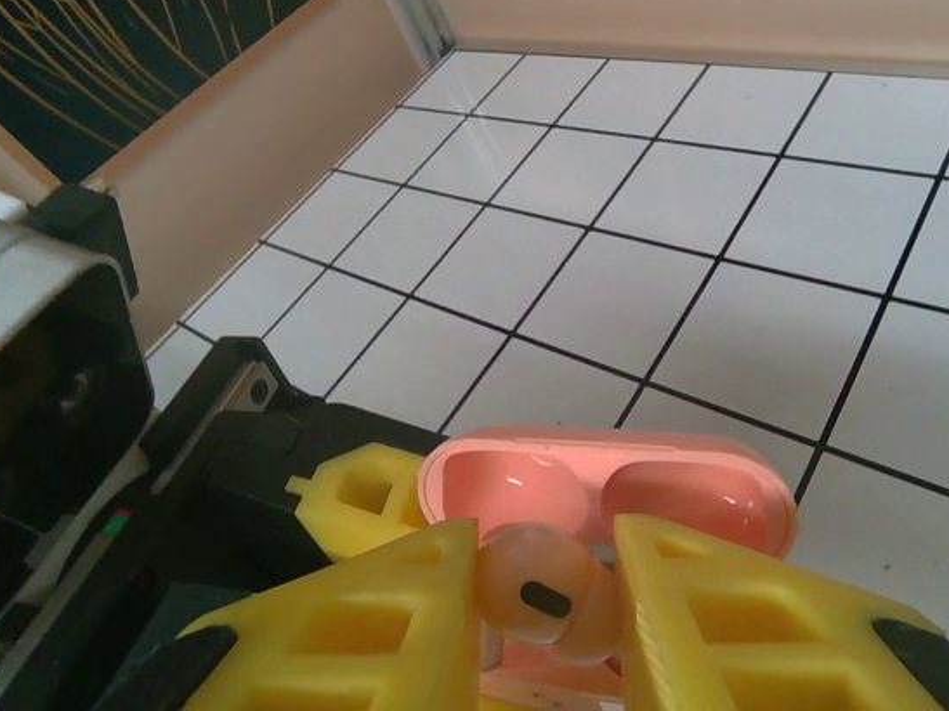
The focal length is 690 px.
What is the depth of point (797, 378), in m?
0.363
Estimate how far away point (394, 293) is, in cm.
51.7
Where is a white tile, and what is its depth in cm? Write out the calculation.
Pixel: (765, 347)
Endpoints: (692, 314), (848, 371)
Size in the image = sqrt((848 - 692)**2 + (371 - 314)**2) = 166 px
Physical size ~ 9.2 cm
Distance = focal length * physical size / size in the image = 690 * 9.2 / 166 = 38.2 cm
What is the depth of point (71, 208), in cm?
10.2
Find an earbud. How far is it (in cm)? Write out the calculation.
Pixel: (545, 590)
Endpoints: (529, 642), (573, 538)
Size in the image = sqrt((573 - 529)**2 + (642 - 538)**2) = 113 px
Physical size ~ 1.3 cm
Distance = focal length * physical size / size in the image = 690 * 1.3 / 113 = 7.9 cm
